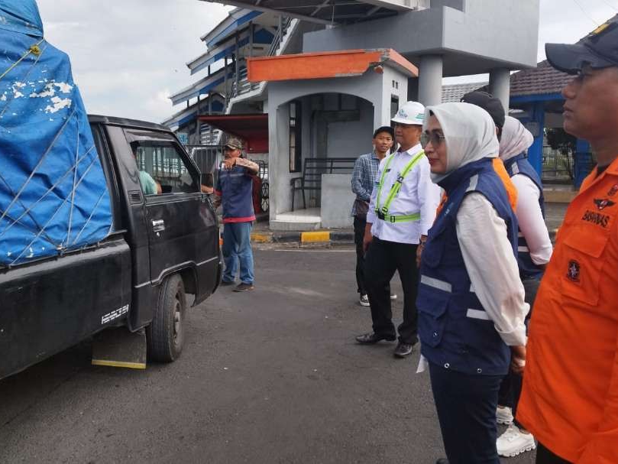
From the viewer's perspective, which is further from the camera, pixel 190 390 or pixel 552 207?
pixel 552 207

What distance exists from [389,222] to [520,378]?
1.71 meters

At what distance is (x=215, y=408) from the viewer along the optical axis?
3.46 metres

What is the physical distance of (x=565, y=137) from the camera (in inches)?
964

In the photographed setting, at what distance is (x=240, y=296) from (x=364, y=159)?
2.16 metres

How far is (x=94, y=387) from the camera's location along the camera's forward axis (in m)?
3.71

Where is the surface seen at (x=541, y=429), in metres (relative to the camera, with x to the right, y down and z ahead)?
(0.65, 0.55, 1.53)

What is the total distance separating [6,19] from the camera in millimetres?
2704

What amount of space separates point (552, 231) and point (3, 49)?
10.8m

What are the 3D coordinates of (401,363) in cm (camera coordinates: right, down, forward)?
(73, 104, 428)

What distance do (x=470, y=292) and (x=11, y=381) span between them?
330 cm

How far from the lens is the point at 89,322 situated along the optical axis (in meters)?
3.10

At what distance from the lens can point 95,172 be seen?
333 centimetres

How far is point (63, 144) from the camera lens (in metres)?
3.01

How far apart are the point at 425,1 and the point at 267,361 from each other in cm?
1144

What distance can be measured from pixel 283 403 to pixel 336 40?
12029mm

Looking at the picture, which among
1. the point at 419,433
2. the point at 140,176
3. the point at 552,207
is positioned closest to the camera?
the point at 419,433

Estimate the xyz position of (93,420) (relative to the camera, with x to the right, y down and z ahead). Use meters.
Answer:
(-1.33, 1.17, 3.25)

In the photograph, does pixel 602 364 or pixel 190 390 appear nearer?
pixel 602 364

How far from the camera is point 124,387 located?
12.3 feet

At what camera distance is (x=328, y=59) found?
1033cm

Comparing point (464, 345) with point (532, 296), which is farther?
point (532, 296)

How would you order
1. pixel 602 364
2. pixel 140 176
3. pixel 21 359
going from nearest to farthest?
pixel 602 364 → pixel 21 359 → pixel 140 176
